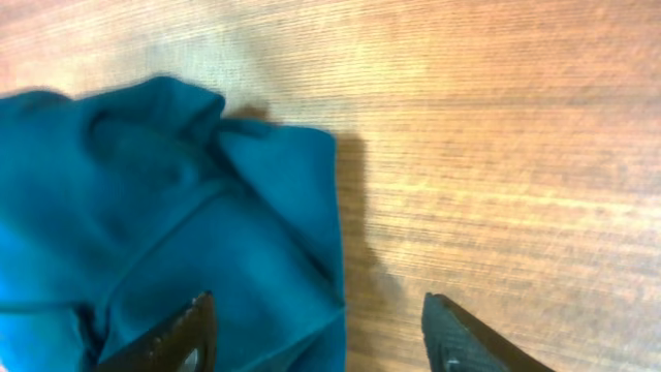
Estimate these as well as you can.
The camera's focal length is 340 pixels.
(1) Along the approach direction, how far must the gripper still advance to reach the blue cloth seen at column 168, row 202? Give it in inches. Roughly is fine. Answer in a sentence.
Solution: For the fingertips to be even with the blue cloth, the arm must advance 2 inches.
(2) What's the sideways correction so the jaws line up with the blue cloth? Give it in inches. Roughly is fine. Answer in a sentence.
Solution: Measured left/right from the fingertips, the blue cloth sits 3 inches to the left.
